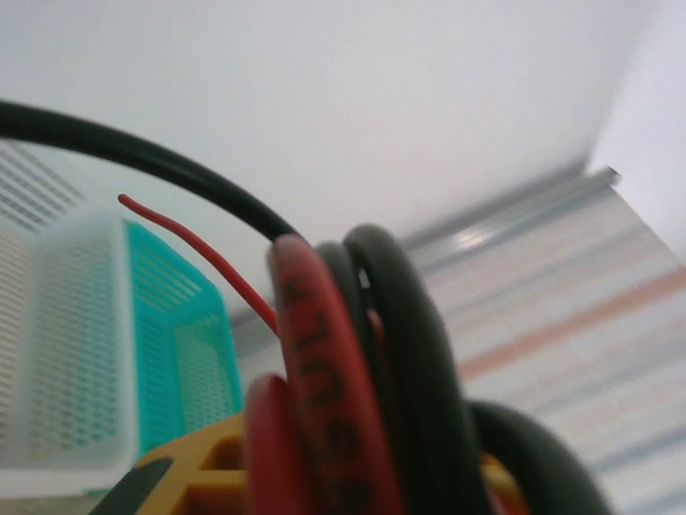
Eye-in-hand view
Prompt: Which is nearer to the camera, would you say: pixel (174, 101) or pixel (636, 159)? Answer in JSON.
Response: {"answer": "pixel (174, 101)"}

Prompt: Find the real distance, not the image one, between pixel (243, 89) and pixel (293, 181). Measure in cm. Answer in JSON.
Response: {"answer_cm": 19.1}

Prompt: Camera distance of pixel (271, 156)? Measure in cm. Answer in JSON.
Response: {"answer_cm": 65.0}

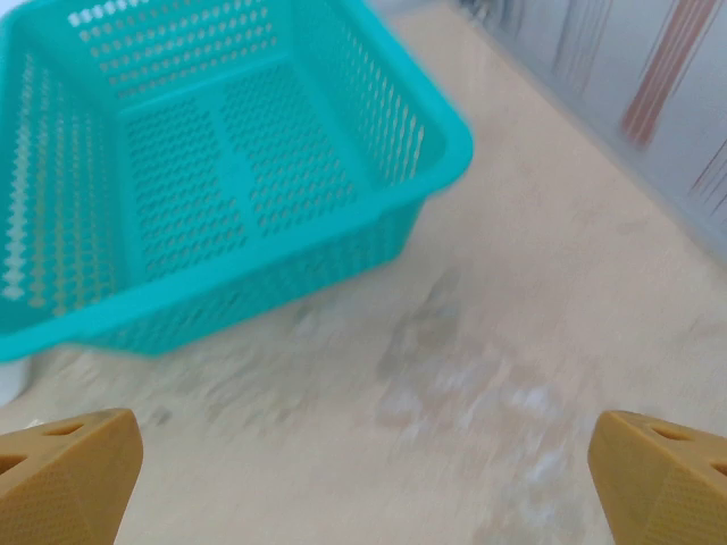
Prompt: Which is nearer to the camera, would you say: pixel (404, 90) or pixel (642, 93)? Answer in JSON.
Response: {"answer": "pixel (404, 90)"}

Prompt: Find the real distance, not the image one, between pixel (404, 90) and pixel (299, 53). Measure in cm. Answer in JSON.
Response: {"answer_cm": 23.6}

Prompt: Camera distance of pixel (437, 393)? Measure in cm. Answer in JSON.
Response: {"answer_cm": 26.2}

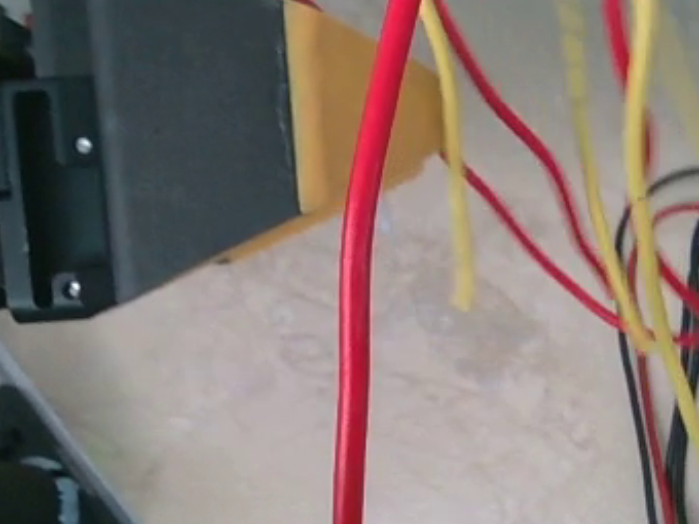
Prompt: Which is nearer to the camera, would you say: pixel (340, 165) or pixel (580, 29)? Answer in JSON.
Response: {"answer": "pixel (340, 165)"}

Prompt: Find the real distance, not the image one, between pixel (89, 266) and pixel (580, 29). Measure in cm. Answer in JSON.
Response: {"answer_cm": 31.3}

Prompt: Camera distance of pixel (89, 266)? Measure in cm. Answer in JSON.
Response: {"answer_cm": 14.7}

